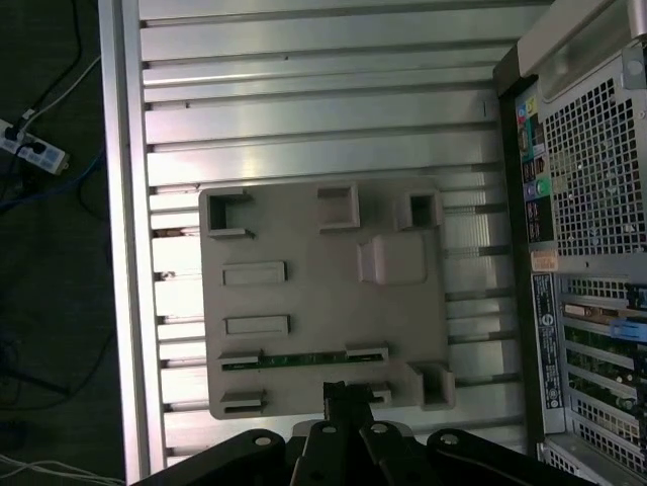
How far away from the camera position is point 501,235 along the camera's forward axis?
37.4cm

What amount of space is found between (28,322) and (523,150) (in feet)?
4.491

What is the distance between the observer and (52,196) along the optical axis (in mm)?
1188

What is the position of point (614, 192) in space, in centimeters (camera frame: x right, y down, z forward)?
(18.7, -3.5, 25.4)

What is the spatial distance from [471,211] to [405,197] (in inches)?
3.39

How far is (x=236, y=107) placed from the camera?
0.372 m

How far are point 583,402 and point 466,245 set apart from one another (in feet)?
0.522

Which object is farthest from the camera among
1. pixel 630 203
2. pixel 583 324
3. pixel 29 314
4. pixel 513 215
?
pixel 29 314

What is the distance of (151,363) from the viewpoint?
36.1 centimetres

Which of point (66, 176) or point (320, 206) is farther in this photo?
point (66, 176)

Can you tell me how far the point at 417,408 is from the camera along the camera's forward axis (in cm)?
36.7

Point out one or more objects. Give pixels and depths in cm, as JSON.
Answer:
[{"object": "grey fixture plate", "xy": [325, 304], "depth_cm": 36.0}, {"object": "power strip", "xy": [30, 152], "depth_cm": 116.4}]

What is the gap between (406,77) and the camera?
378 mm

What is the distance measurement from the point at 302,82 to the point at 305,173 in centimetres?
8.7

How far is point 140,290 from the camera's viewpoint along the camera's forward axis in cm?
36.4

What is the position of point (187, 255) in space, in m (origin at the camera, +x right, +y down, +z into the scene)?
(-0.125, 0.007, 0.367)

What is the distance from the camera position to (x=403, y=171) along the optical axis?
1.228ft

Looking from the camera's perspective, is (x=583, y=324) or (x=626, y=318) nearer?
(x=626, y=318)
